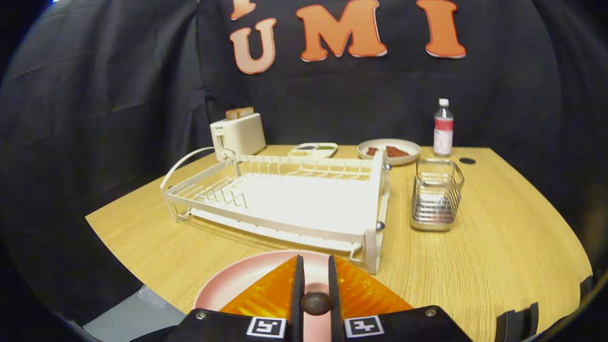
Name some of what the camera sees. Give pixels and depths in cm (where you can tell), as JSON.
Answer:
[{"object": "small divided dish", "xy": [312, 149], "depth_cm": 74.0}, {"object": "wire basket", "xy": [436, 194]}, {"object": "white toaster", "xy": [238, 134], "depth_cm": 69.2}, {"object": "wooden table", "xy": [508, 240]}, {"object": "white dish rack", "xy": [280, 201], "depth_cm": 45.1}, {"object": "black clamp", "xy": [514, 325]}]

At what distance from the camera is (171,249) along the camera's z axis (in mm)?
308

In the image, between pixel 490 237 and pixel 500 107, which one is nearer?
pixel 490 237

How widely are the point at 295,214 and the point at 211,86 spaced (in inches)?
39.33

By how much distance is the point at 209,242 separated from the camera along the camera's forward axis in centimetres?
32.8

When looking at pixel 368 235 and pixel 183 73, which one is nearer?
pixel 368 235

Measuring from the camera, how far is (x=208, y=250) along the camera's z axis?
30.8 centimetres

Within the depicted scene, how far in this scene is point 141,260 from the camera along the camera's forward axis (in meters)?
0.275

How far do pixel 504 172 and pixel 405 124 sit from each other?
0.409 meters

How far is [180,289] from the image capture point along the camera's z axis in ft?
0.737

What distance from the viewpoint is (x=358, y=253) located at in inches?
10.53

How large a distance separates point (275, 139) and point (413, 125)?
588mm

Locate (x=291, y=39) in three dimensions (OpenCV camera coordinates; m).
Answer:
(-0.059, -0.612, 0.770)

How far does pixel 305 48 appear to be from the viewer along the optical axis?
76.6 centimetres

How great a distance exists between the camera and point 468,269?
198mm

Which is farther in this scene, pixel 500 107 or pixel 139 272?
pixel 500 107

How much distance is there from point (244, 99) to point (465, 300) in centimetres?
109.4

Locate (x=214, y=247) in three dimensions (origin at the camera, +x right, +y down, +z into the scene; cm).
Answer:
(-14.1, 13.6, 31.6)
